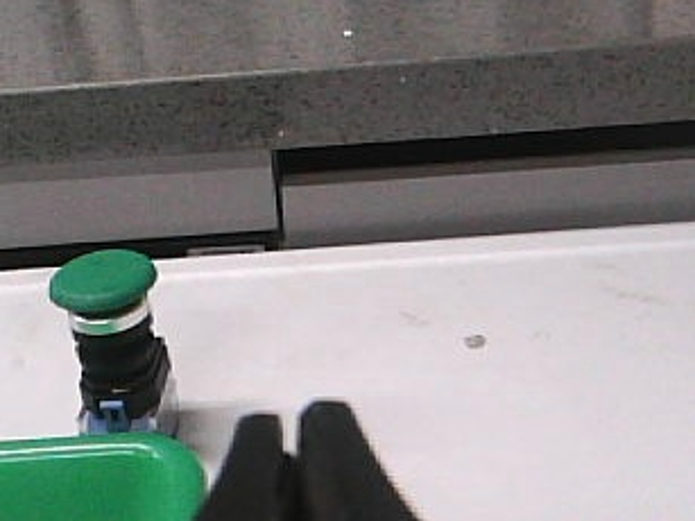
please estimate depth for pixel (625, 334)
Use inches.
18.8 inches
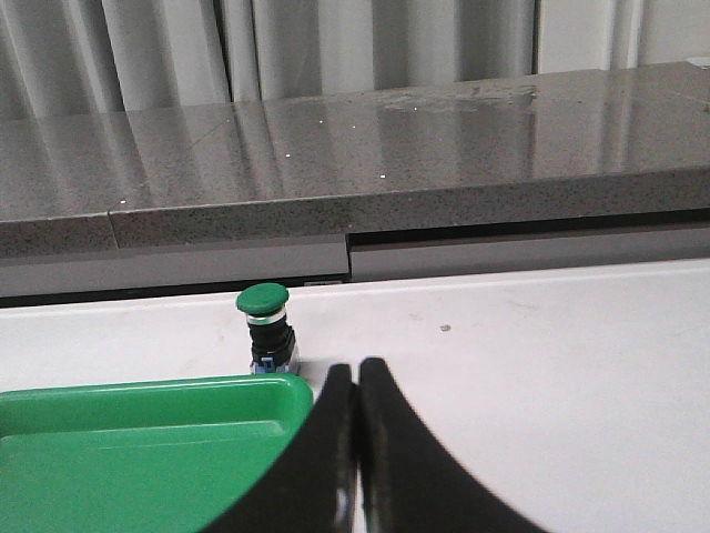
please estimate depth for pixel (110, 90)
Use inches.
45.2 inches
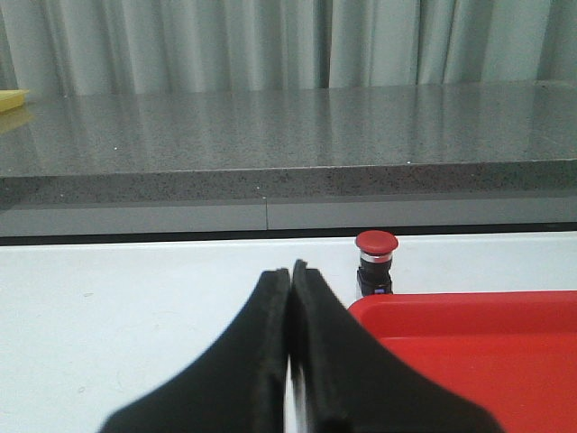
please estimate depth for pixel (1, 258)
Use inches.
20.4 inches
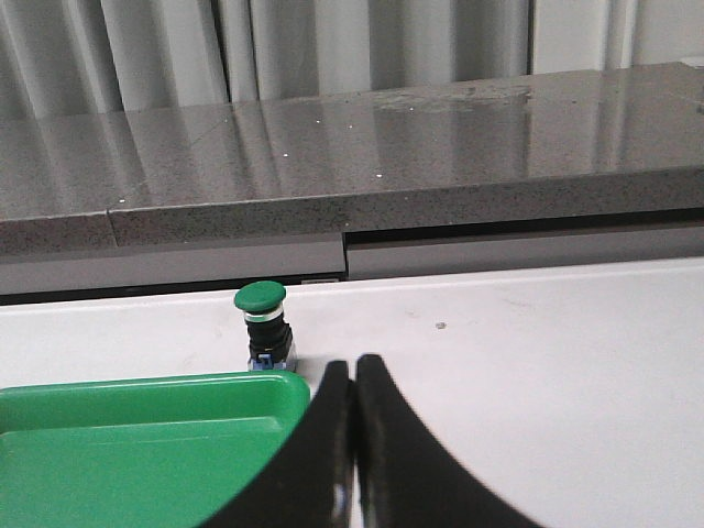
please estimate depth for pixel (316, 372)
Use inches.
17.1 inches
